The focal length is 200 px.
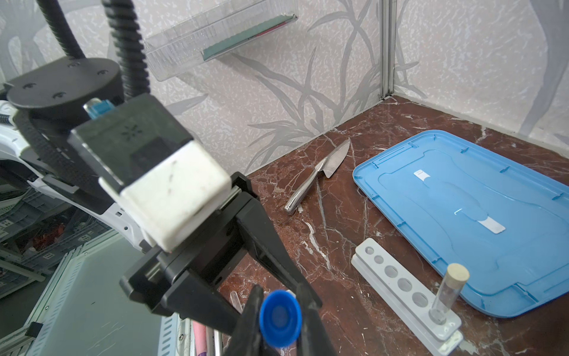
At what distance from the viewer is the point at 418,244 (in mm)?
353

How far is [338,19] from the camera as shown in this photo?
0.589 m

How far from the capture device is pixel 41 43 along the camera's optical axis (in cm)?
43.5

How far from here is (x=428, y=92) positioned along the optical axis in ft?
2.004

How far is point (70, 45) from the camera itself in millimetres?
131

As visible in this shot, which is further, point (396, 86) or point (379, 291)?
point (396, 86)

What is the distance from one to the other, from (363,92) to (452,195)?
1.577ft

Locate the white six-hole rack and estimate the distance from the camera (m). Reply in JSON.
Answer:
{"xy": [403, 286], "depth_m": 0.285}

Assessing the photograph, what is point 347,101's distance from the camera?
2.432 ft

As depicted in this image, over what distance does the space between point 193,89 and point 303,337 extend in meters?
0.643

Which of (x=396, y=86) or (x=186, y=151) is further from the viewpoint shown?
(x=396, y=86)

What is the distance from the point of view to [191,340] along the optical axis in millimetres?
377

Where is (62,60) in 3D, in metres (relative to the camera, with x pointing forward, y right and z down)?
(0.139, -0.149, -0.078)

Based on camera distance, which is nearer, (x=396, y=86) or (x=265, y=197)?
(x=265, y=197)

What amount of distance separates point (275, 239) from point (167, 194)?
84mm

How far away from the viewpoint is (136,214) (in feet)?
0.218

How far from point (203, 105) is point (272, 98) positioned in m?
0.218

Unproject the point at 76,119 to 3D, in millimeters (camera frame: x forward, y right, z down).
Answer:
(115, -115, -32)
